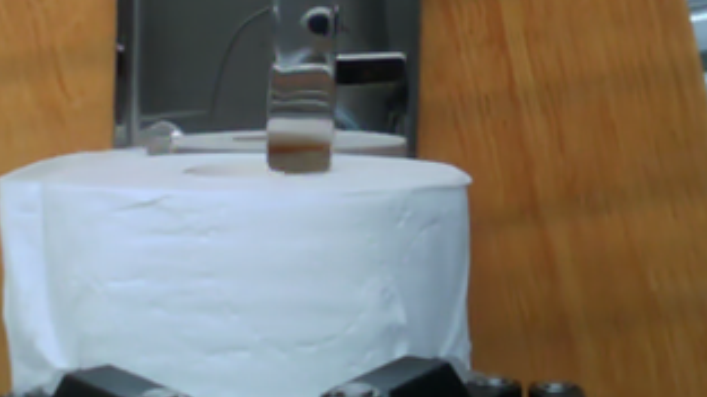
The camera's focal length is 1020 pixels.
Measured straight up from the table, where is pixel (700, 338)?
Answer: 0.0 centimetres
